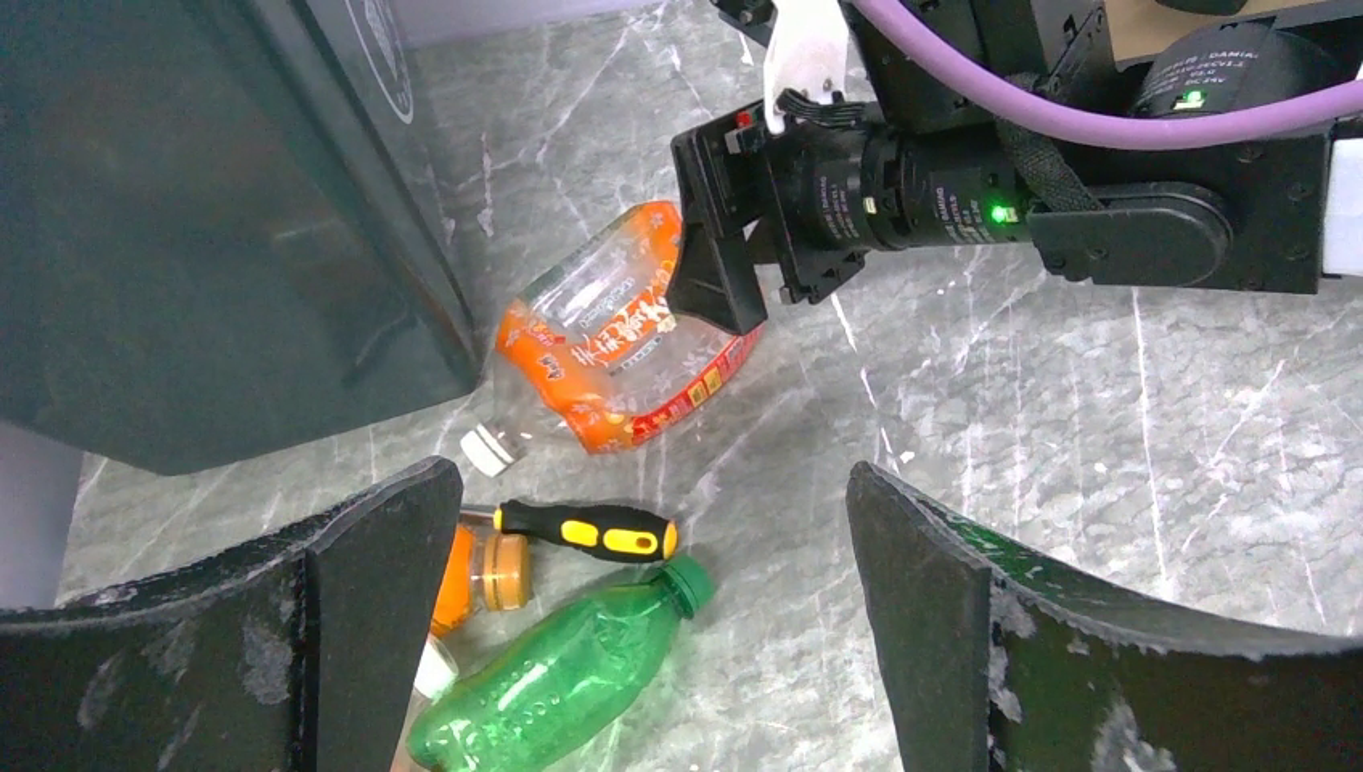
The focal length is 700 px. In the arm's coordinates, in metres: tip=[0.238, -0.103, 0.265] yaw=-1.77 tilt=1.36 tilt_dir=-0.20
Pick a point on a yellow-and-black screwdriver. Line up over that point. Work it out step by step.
Yellow-and-black screwdriver: pixel (618, 531)
Going straight down, the gripper lands at: (682, 638)
Offset right in the image ≈ -0.035 m
Offset up in the image ≈ 0.052 m
Image right, in the arm's axes = (cos(yaw), sin(yaw)) = (cos(-1.77), sin(-1.77)) = (-0.198, -0.980)
Image up, in the arm's axes = (-sin(yaw), cos(yaw)) = (0.980, -0.198)
Move = offset right × image right + offset up × image up = -0.035 × (-0.198, -0.980) + 0.052 × (0.980, -0.198) = (0.058, 0.024) m
Goal = tip + move = (0.238, -0.103) + (0.058, 0.024) = (0.296, -0.079) m
Length of the move = √(0.058² + 0.024²) = 0.063 m
Lined up before moving (within 0.02 m)? 0.063 ≥ 0.02, so no
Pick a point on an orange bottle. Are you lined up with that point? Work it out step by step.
Orange bottle: pixel (484, 583)
Going straight down, the gripper lands at: (682, 638)
Offset right in the image ≈ -0.101 m
Offset up in the image ≈ 0.022 m
Image right, in the arm's axes = (cos(yaw), sin(yaw)) = (cos(-1.77), sin(-1.77)) = (-0.198, -0.980)
Image up, in the arm's axes = (-sin(yaw), cos(yaw)) = (0.980, -0.198)
Move = offset right × image right + offset up × image up = -0.101 × (-0.198, -0.980) + 0.022 × (0.980, -0.198) = (0.042, 0.095) m
Goal = tip + move = (0.238, -0.103) + (0.042, 0.095) = (0.280, -0.008) m
Length of the move = √(0.042² + 0.095²) = 0.104 m
Lined up (within 0.02 m)? 0.104 ≥ 0.02, so no
